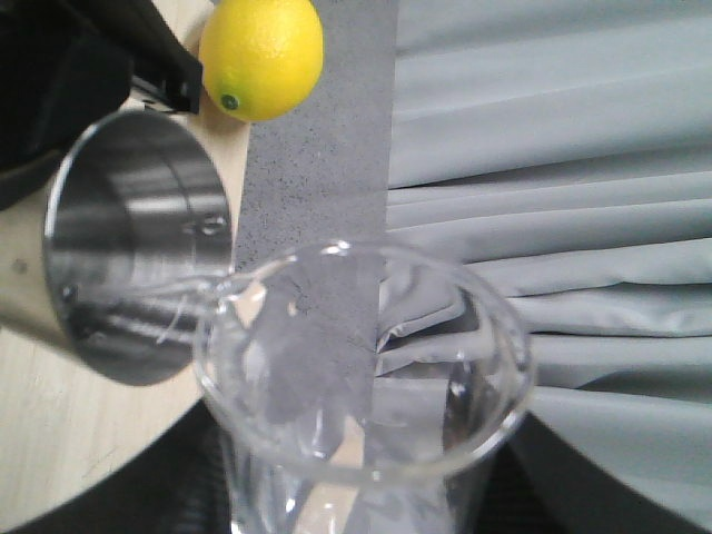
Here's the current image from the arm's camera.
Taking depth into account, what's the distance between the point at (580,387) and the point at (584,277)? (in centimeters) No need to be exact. 11 centimetres
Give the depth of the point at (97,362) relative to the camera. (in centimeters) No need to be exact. 12 centimetres
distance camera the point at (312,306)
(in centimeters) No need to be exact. 11 centimetres
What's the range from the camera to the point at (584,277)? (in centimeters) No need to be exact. 54 centimetres
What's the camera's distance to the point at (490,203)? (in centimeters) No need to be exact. 62 centimetres
